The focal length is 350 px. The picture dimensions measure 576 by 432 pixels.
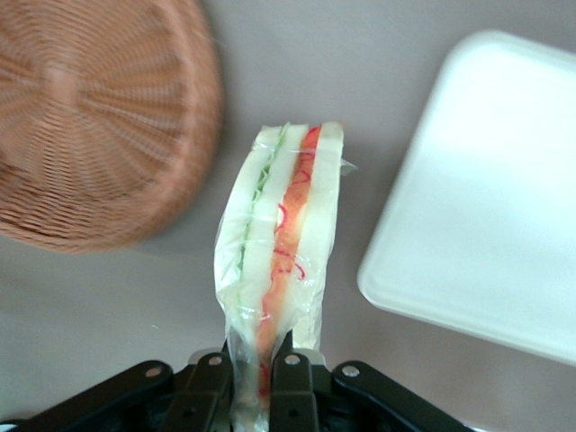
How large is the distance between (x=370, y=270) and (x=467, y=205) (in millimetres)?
113

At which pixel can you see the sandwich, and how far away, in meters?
(281, 247), 0.136 meters

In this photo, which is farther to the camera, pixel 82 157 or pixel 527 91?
pixel 82 157

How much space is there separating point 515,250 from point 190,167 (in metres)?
0.318

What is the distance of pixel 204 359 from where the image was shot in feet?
0.387

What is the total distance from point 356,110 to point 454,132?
0.288 ft

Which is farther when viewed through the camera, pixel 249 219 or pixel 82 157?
pixel 82 157

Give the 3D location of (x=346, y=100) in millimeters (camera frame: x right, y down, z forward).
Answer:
(50, -106, 306)

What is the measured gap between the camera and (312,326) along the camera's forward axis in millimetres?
132

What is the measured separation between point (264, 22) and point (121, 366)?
44.3 centimetres

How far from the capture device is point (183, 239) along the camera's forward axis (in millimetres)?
373

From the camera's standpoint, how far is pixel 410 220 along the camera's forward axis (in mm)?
341

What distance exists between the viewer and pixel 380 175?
1.082 ft

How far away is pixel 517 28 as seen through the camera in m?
0.275

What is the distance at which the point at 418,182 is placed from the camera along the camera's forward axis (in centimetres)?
32.6

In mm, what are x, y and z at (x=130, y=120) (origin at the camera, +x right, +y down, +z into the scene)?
(-145, -91, 314)

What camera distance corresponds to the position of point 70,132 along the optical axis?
12.68 inches

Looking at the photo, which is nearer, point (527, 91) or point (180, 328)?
point (527, 91)
